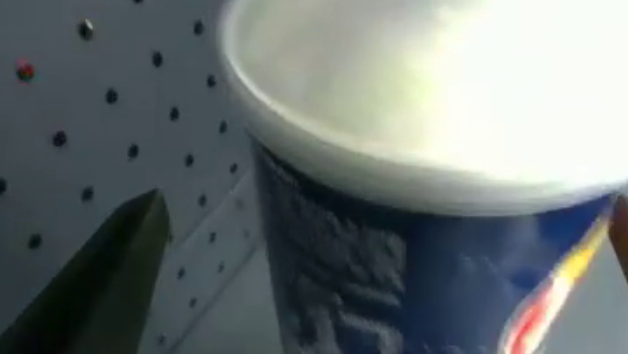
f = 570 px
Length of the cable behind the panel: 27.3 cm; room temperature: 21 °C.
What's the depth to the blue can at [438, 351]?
Around 3.8 inches
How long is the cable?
27.3 cm
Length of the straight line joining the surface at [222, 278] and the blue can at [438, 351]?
Around 8.8 inches
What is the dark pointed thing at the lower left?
A gripper finger
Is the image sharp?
No, it is blurry, and the upper right is overexposed.
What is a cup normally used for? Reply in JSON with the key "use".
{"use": "holding drinks"}
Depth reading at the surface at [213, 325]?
Around 11.5 inches
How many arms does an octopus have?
Eight
